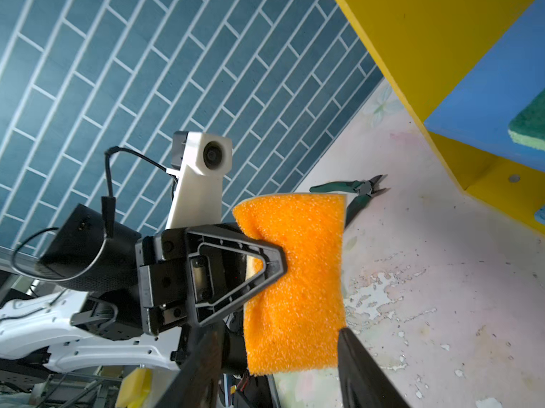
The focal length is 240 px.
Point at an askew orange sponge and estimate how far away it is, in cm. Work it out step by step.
Location: (294, 322)
Edges: (288, 194), (304, 369)
Span in the image = √((304 - 288)² + (369 - 194)²) = 176 px
Actual span ≈ 9.1 cm
Depth = focal length · actual span / span in the image = 240 · 9.1 / 176 = 12.4 cm
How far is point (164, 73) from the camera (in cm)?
48.8
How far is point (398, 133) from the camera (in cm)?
46.0
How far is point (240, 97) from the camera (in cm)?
55.2
